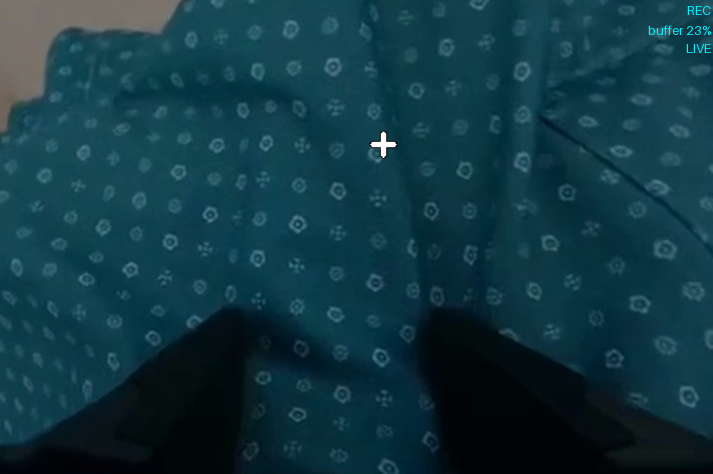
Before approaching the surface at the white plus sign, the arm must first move 0.9 cm right and 3.3 cm up.
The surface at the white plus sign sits 11.2 cm from the camera.
